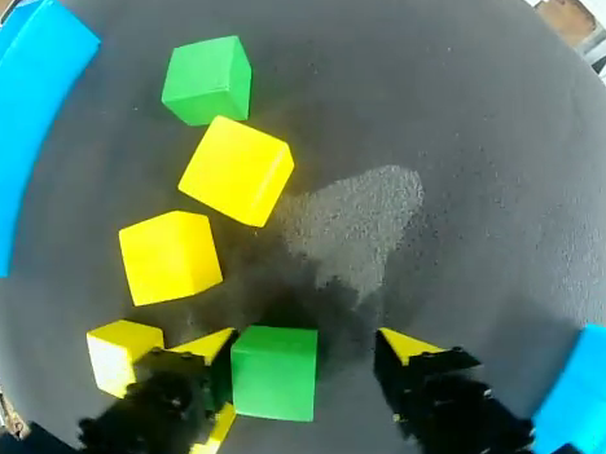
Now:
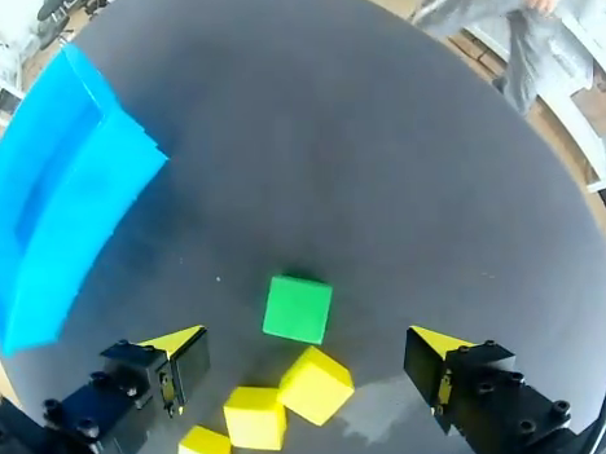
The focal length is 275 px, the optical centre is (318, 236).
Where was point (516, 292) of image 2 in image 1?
[486, 60]
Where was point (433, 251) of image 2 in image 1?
[360, 19]
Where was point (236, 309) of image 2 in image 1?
[146, 128]
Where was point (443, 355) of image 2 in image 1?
on the gripper
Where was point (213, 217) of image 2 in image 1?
[132, 62]
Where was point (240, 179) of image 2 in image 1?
[158, 26]
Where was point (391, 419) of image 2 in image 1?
[373, 235]
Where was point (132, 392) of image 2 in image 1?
on the gripper
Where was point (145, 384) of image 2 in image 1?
on the gripper
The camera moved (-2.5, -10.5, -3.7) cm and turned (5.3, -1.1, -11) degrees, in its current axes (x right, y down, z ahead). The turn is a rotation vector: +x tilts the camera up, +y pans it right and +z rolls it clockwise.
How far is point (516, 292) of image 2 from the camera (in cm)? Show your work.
Same point in image 1: (486, 60)
Lens distortion: too large to triangulate
Estimated depth ~ 14.7 cm
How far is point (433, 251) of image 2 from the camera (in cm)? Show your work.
Same point in image 1: (360, 19)
Lens distortion: too large to triangulate
Estimated depth ~ 15.4 cm
